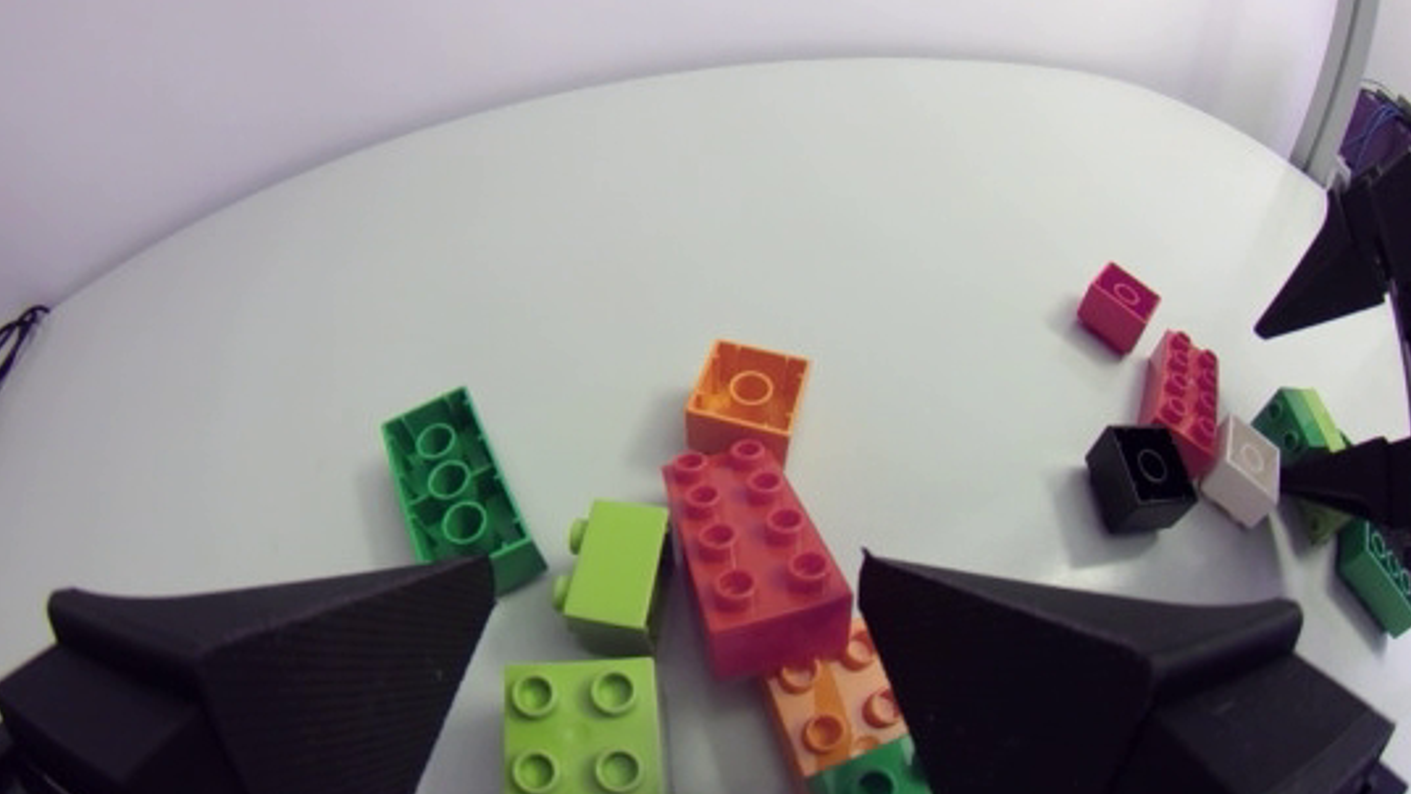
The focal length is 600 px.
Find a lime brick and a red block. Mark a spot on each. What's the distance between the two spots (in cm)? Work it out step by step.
Lime brick: at (621, 540), depth ≈ 14.0 cm
Red block: at (771, 592), depth ≈ 12.2 cm
Offset across the image ≈ 3.4 cm
Depth offset = 14.0 - 12.2 = 1.8 cm
Distance = √(offset across the image² + depth offset²) = √(3.4² + 1.8²) = 3.8 cm
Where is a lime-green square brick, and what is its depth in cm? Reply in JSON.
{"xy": [584, 721], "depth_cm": 10.5}
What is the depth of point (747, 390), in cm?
18.5
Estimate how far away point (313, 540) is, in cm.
17.6
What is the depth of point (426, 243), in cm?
28.2
